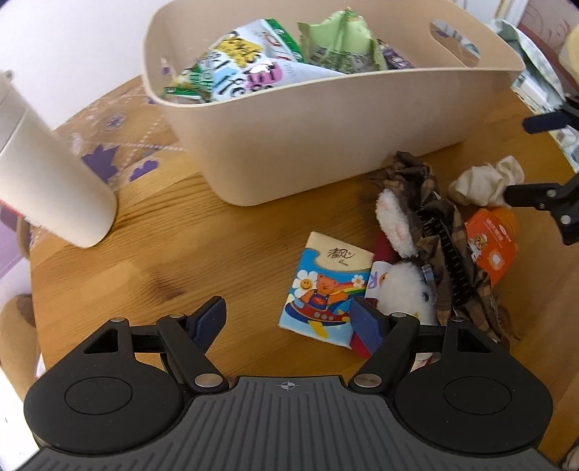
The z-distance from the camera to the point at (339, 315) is 177 mm.
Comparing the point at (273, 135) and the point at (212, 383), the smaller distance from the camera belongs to the point at (212, 383).
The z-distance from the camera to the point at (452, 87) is 128 mm.
